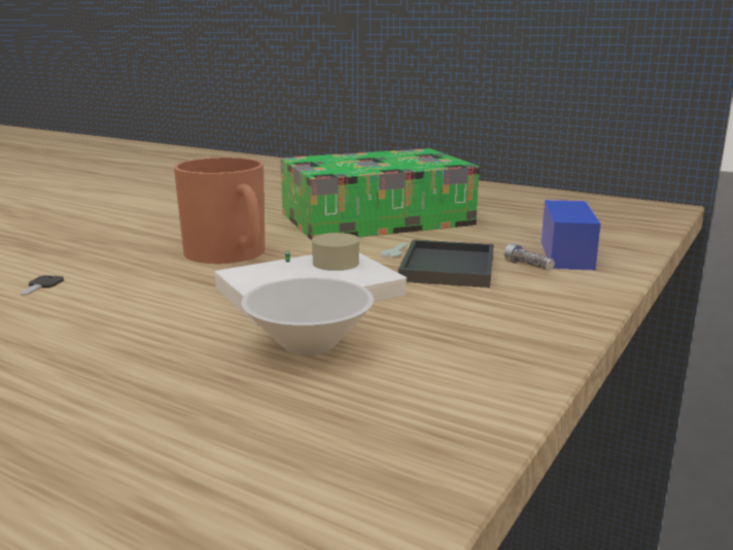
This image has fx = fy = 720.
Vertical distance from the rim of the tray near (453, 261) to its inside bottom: 0.8 centimeters
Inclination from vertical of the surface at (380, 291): 0 deg
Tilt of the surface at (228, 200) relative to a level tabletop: 89 deg
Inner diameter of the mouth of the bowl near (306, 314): 8.7 centimeters
